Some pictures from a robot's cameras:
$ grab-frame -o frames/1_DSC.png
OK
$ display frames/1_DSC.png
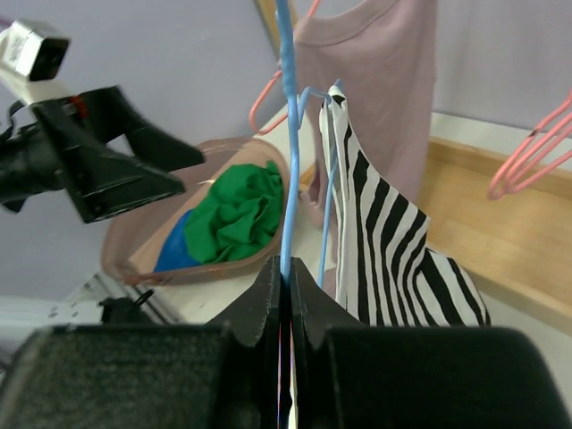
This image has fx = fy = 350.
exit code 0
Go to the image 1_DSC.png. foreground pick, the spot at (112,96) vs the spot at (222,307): the spot at (112,96)
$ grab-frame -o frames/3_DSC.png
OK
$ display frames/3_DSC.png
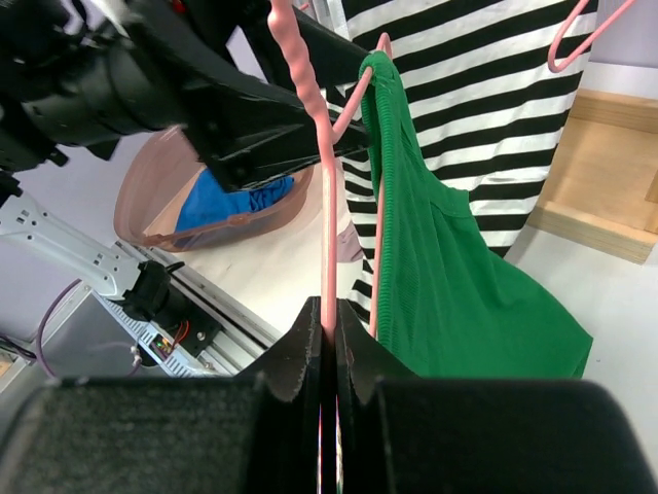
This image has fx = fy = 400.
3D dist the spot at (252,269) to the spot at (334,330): 0.649 m
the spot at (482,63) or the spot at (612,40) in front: the spot at (482,63)
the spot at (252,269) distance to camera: 0.740 m
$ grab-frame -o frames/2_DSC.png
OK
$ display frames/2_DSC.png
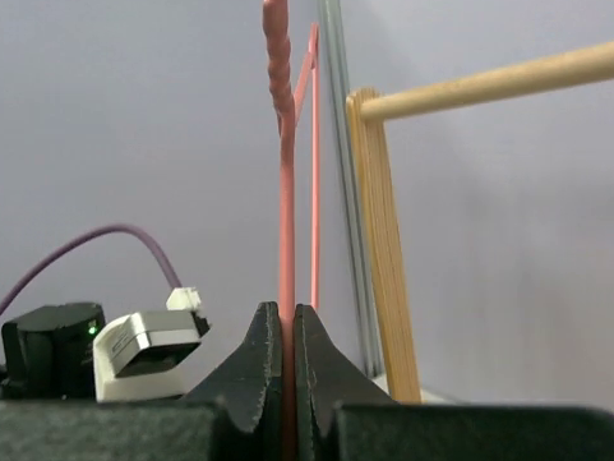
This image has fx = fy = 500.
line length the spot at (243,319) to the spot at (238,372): 0.883 m
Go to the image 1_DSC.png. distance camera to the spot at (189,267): 0.639 m
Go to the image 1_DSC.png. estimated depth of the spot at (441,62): 0.707 m
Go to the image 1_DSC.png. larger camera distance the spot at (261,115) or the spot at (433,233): the spot at (261,115)
